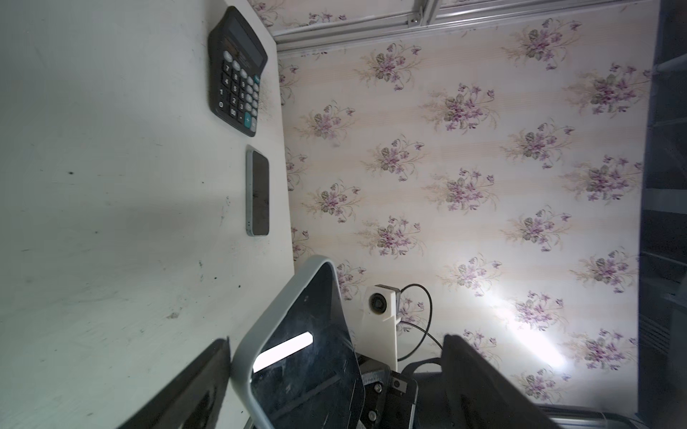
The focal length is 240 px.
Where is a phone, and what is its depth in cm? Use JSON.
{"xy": [256, 161], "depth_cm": 44.8}
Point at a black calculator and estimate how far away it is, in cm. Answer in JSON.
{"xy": [237, 52], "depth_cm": 37.3}
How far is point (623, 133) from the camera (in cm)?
62.4
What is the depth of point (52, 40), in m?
0.172
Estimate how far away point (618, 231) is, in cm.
65.4
